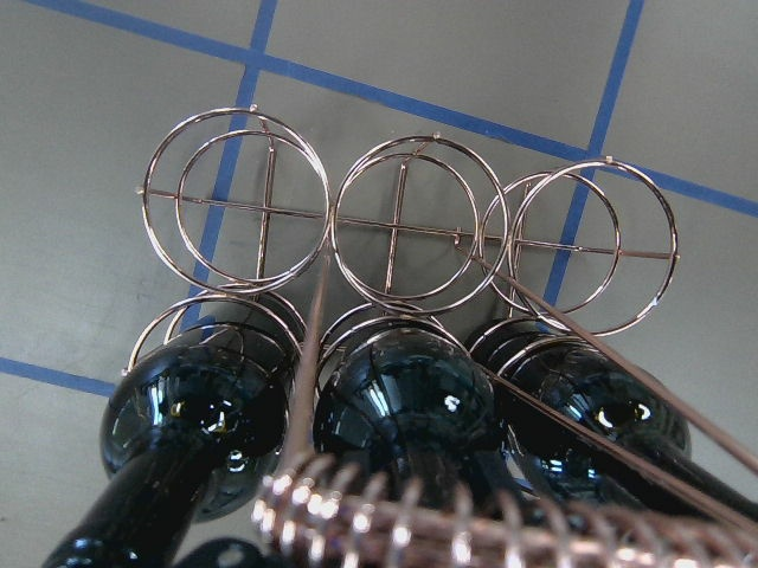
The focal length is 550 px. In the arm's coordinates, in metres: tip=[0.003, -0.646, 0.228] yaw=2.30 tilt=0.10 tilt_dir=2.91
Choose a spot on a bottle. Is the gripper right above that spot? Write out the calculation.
Bottle: at (196, 417)
Going straight down, the gripper lands at: (422, 482)
Offset right in the image ≈ -0.075 m
Offset up in the image ≈ 0.009 m
Image right, in the arm's axes = (cos(yaw), sin(yaw)) = (cos(2.30), sin(2.30)) = (-0.666, 0.746)
Image up, in the arm's axes = (-sin(yaw), cos(yaw)) = (-0.746, -0.666)
Move = offset right × image right + offset up × image up = -0.075 × (-0.666, 0.746) + 0.009 × (-0.746, -0.666) = (0.043, -0.062) m
Target = tip + move = (0.003, -0.646) + (0.043, -0.062) = (0.046, -0.708) m
Distance to move = √(0.043² + (-0.062)²) = 0.075 m
Lined up (within 0.02 m)? 0.075 ≥ 0.02, so no
